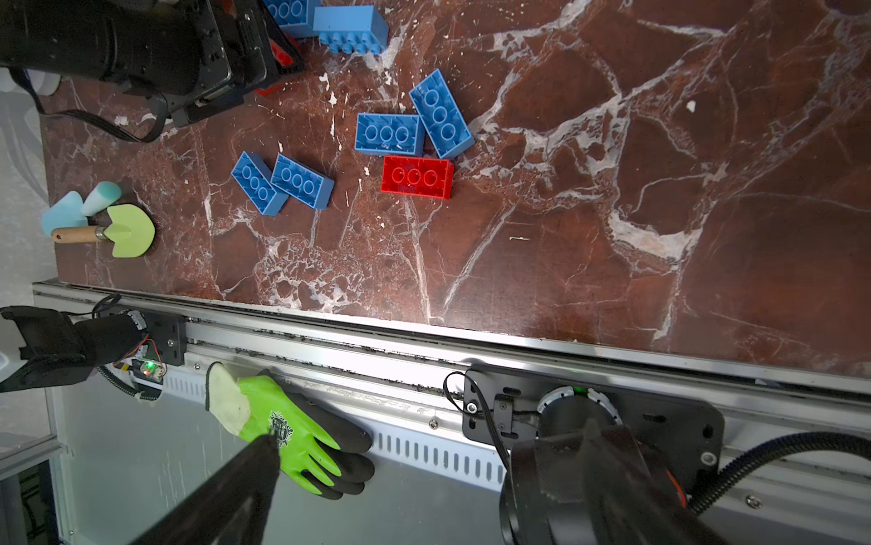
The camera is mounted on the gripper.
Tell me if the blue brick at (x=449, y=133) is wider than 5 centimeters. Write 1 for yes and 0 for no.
0
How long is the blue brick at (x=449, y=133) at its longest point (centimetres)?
7.0 centimeters
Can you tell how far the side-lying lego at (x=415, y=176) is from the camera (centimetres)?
28.8 centimeters
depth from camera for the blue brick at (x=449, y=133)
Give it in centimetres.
27.5 centimeters
